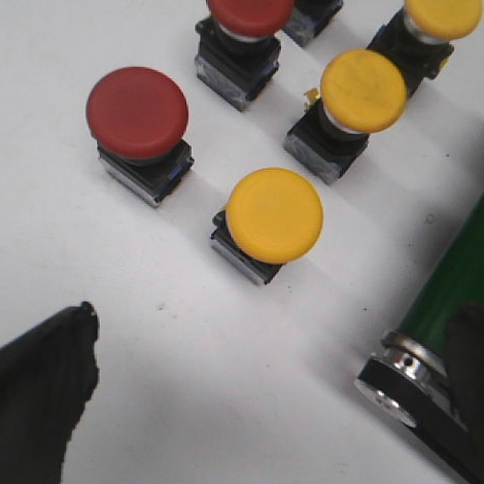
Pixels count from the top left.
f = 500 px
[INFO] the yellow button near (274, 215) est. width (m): 0.04
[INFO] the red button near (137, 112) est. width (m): 0.04
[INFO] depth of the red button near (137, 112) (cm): 19
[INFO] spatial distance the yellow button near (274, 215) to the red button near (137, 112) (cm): 7
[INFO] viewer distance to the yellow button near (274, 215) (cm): 19
